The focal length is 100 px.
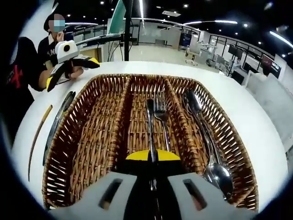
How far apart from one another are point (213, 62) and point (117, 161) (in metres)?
4.989

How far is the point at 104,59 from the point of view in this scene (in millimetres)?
1571

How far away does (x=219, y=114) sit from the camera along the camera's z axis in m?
0.139

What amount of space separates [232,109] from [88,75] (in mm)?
542

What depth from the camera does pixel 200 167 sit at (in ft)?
0.235

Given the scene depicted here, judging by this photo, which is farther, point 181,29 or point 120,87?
point 181,29

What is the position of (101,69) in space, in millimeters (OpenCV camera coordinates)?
(-215, -160, 355)

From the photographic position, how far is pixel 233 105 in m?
0.250

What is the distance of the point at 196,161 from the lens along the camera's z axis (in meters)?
0.076

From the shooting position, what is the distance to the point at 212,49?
3452 millimetres

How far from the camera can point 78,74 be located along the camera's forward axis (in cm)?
25.7

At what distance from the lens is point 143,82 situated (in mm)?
212

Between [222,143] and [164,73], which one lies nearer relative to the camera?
[222,143]

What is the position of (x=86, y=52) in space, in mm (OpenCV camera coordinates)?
(-1296, -1095, 1366)

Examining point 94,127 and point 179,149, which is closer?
point 179,149

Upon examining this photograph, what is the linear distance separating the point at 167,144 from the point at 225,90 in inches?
15.20

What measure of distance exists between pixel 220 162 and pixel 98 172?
0.589ft
